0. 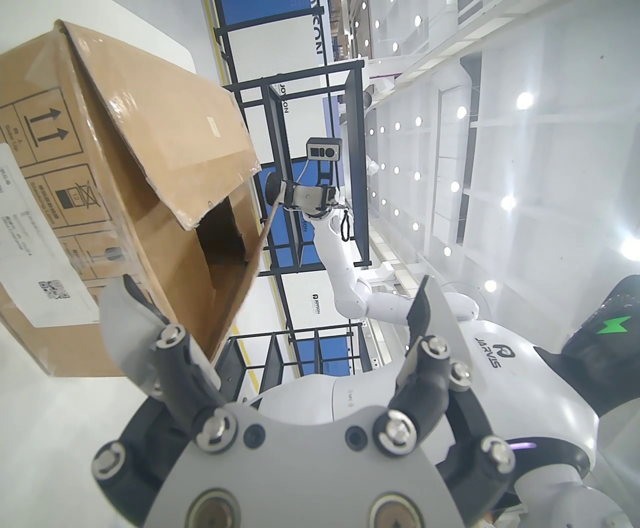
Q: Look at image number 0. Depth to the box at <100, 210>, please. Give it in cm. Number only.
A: 13.3
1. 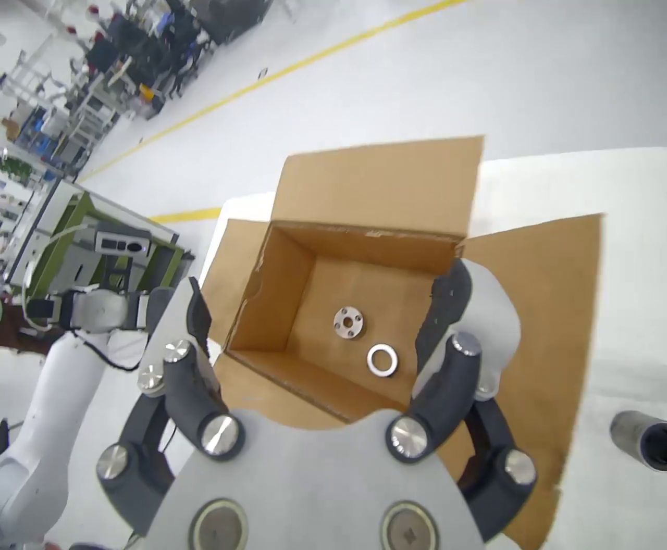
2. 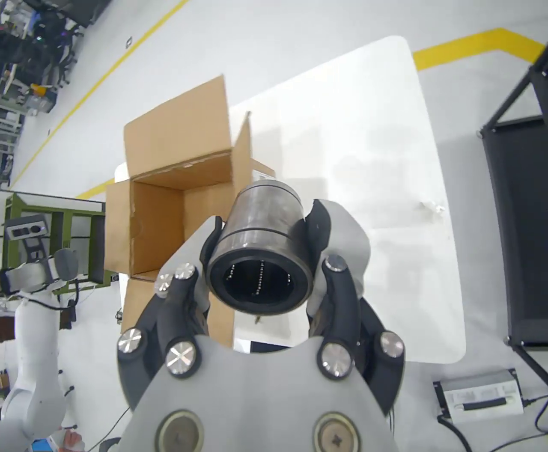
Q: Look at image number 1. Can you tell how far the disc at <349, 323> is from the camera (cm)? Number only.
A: 46.0
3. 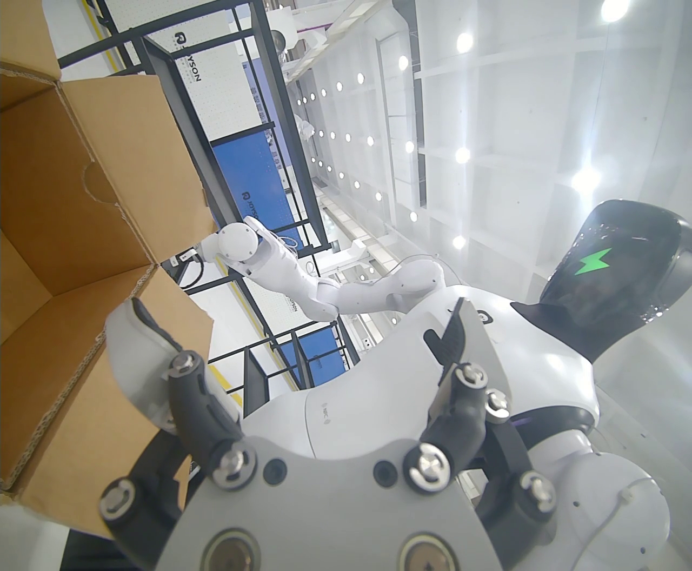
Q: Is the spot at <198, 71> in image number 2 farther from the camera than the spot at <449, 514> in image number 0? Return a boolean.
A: true
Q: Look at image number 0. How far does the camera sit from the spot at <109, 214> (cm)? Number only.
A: 13.4
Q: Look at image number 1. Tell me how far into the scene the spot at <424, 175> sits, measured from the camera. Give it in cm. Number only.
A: 29.8
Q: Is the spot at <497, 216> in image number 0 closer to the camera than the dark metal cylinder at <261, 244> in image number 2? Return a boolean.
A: false
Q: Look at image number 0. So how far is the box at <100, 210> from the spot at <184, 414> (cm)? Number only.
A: 13.4
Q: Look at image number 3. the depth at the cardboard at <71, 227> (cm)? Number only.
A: 30.6
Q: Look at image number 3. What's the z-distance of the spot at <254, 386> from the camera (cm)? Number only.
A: 162.0
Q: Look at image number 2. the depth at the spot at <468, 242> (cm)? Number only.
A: 72.2
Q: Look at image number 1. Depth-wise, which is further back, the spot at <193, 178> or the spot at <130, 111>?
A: spot at <130, 111>
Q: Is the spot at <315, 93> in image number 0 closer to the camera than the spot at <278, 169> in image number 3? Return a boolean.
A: true
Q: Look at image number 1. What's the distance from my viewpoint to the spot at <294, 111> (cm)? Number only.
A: 201.0
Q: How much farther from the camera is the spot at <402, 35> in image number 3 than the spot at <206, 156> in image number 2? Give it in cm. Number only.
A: 370.2
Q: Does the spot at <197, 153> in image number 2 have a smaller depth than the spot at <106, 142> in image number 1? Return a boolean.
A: true
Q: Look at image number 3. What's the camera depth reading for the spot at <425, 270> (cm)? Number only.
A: 59.2
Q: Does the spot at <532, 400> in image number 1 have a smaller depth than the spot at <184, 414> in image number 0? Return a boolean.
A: false
